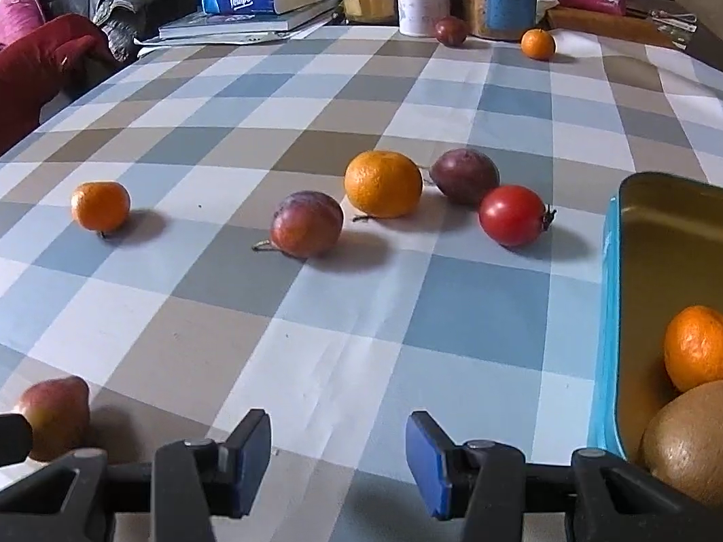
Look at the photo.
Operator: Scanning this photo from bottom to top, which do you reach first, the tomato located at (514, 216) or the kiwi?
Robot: the kiwi
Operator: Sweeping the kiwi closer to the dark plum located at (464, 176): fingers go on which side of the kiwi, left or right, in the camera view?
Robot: right
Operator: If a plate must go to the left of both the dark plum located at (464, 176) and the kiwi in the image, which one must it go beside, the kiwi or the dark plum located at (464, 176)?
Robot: the dark plum
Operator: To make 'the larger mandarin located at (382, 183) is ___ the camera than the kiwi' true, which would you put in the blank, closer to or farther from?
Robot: farther from
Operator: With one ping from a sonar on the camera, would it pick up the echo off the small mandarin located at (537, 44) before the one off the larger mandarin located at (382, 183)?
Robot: no
